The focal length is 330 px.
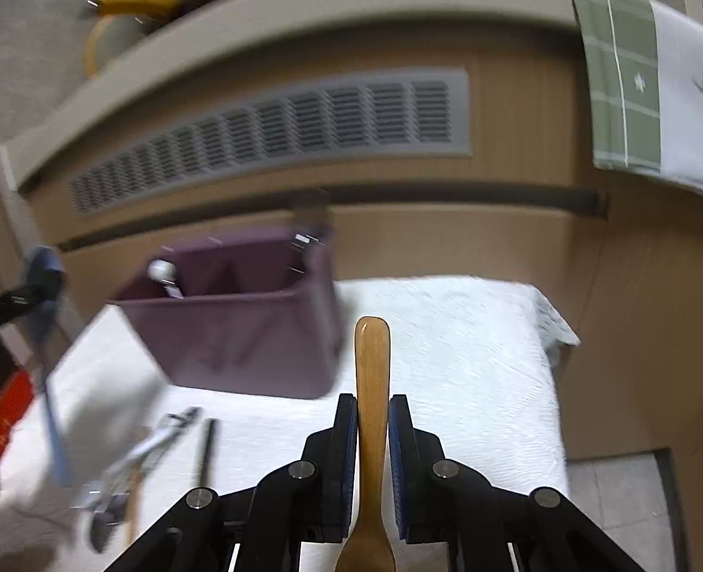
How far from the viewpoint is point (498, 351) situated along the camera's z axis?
25.5 cm

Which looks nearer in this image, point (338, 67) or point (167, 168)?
point (338, 67)

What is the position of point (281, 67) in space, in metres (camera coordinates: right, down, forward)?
(-0.069, -0.208, 0.263)

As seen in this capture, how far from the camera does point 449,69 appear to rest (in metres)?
0.235

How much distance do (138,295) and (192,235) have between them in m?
0.155

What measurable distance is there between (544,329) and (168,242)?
48.6 centimetres

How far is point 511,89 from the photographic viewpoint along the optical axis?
230 mm

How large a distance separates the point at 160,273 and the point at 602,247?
0.443 m

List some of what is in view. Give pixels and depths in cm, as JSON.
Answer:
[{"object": "wooden spoon", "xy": [371, 385], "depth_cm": 10.6}]

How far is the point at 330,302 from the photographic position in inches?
9.85

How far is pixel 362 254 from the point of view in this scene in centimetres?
35.8

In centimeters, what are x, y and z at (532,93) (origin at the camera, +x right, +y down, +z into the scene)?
(15.3, -17.3, 22.6)

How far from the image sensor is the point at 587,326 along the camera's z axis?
1.091ft

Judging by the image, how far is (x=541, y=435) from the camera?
184mm

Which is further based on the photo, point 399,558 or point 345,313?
point 345,313

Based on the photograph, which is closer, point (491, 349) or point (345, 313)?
point (491, 349)

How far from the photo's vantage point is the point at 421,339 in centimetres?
28.5

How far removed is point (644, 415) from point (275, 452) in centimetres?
60.3
